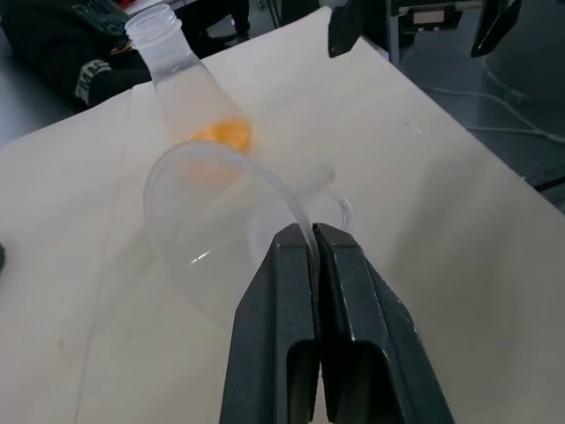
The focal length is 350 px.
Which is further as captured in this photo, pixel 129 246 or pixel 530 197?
pixel 129 246

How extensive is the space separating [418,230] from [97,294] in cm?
30.1

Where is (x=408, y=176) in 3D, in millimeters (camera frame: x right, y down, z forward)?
(110, -34, 311)

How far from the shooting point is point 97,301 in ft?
1.07

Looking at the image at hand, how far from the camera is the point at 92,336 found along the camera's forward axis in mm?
300

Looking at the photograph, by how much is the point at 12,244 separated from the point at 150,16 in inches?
13.51

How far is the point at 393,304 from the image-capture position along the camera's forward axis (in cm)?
6.6

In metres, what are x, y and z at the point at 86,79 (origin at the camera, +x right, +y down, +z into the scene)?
(-0.580, -0.392, 0.992)

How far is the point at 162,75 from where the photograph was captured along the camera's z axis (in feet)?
1.06

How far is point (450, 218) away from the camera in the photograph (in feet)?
0.89

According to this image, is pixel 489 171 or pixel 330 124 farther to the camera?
pixel 330 124

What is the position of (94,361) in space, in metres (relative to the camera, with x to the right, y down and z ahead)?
(-0.159, 0.123, 0.282)

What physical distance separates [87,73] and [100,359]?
3.237 feet

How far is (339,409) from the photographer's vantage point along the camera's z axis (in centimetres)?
6.6

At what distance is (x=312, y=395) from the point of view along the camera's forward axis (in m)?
0.07

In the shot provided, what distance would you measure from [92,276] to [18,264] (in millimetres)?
130

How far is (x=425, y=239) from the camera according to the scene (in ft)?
0.86

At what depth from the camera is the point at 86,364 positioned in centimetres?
28.2

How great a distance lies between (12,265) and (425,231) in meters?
0.46

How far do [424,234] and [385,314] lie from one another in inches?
8.70
